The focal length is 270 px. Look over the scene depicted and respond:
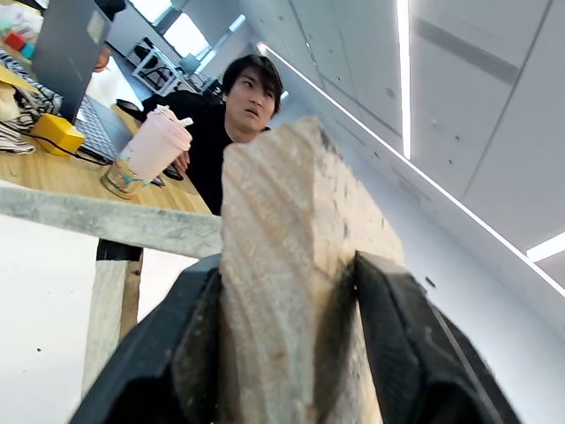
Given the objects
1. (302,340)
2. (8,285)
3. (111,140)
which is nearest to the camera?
(302,340)

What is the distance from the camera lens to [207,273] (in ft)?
0.249

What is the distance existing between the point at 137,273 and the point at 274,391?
93mm

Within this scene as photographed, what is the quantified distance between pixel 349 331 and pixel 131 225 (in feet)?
0.335

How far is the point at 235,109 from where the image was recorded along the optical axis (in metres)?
0.925

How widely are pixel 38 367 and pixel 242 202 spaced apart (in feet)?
0.950

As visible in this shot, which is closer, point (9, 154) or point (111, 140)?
point (9, 154)

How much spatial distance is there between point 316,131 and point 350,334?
65 mm

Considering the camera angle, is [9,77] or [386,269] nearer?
[386,269]

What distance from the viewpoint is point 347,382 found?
0.080 m

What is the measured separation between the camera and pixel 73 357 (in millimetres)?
266

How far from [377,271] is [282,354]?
33 millimetres

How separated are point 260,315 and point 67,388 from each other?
0.941 ft

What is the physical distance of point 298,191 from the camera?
7.9cm

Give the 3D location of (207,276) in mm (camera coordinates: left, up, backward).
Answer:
(23, -12, -75)

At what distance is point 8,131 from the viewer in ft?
1.317

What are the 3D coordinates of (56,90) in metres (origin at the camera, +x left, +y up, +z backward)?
(0.495, 0.300, -0.560)

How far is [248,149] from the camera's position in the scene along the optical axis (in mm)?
92

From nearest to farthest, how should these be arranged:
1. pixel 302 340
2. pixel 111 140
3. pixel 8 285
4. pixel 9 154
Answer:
1. pixel 302 340
2. pixel 8 285
3. pixel 9 154
4. pixel 111 140

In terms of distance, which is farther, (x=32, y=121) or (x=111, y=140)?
(x=111, y=140)

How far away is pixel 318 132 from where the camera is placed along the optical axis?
85 millimetres

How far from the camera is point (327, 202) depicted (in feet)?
0.278

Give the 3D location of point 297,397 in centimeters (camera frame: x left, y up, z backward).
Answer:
(-0.2, -4.0, -6.5)
